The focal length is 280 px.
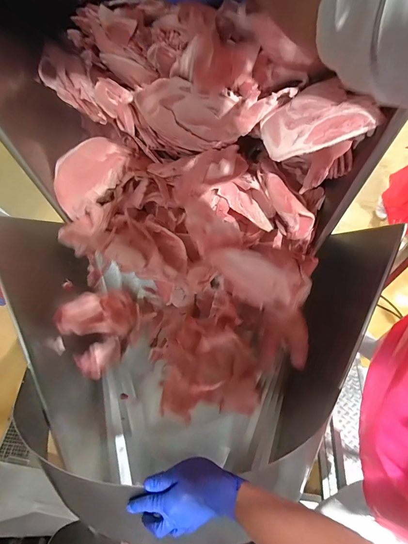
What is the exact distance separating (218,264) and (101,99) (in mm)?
402

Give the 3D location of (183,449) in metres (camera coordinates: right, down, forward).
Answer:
(-0.066, 0.582, 0.910)

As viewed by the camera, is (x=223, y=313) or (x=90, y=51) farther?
(x=223, y=313)

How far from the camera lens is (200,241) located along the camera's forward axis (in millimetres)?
601

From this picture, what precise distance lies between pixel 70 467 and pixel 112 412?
17.9 centimetres

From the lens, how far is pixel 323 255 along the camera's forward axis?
80.9cm

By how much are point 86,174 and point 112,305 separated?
38.4 centimetres

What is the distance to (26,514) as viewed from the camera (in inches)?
52.10

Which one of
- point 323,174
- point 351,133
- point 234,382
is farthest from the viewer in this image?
point 234,382

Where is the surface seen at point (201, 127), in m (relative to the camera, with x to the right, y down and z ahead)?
(-0.004, -0.288, 0.555)

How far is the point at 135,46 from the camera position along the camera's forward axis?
1.583ft

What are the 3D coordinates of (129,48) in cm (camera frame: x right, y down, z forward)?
(-13.2, -39.7, 49.2)

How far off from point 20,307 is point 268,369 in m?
0.720

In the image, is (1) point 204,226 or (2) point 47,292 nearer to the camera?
(1) point 204,226

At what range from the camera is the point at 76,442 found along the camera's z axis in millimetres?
815

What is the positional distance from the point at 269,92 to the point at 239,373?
643mm

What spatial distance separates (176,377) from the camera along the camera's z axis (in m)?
0.760

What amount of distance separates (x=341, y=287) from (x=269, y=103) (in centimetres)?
56.6

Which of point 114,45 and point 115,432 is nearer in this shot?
point 114,45

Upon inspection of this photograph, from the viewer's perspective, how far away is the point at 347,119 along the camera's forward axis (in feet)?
1.379

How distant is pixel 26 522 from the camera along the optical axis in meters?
1.271

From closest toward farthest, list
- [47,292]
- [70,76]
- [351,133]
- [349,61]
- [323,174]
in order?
[349,61] → [351,133] → [323,174] → [70,76] → [47,292]

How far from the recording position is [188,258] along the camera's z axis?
26.92 inches
